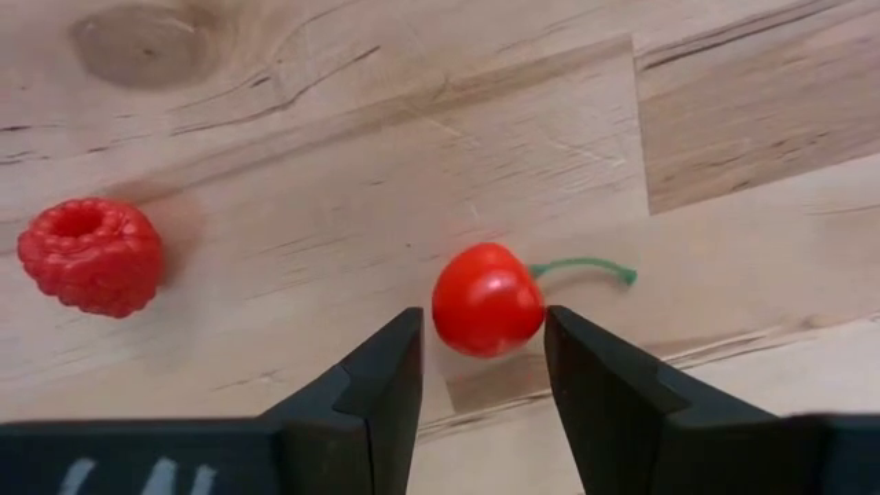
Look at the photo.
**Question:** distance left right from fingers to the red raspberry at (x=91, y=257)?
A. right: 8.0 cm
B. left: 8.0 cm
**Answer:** B.

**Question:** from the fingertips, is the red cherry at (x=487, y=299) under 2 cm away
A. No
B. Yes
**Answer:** B.

